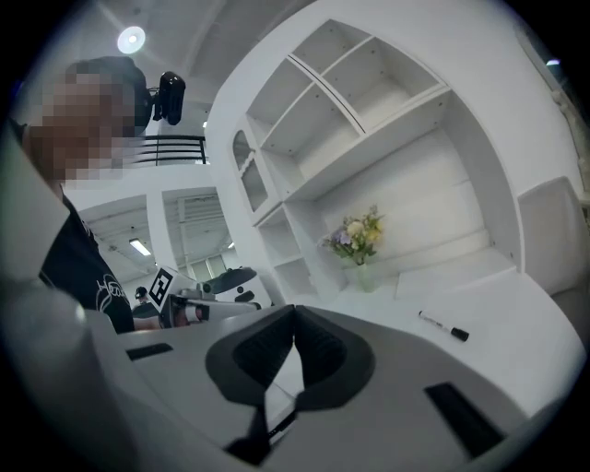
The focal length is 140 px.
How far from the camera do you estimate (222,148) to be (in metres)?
1.475

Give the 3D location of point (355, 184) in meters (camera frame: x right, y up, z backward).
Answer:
(0.271, 0.242, -0.597)

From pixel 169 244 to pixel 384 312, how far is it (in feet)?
6.474

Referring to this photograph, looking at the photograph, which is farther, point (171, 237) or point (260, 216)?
point (171, 237)

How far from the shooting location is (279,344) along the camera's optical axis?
0.087m

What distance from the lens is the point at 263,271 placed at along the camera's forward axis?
1.379 m

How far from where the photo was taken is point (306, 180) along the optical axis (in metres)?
0.485

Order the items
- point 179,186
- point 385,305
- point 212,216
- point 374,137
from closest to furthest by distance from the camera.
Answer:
point 374,137 < point 385,305 < point 179,186 < point 212,216

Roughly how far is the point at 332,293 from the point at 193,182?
2.217 m

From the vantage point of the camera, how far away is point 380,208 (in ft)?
1.794

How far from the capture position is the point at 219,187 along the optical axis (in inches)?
69.00

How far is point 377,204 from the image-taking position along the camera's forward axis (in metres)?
0.552

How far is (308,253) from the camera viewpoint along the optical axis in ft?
1.955

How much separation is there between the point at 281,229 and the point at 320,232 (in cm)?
29.9

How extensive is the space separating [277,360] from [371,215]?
0.508 meters

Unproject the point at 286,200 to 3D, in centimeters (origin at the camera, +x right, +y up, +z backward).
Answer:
(-4.8, 15.8, -59.4)

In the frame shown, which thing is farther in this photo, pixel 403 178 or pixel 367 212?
pixel 367 212

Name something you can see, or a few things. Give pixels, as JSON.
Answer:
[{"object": "marker", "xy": [443, 327]}]
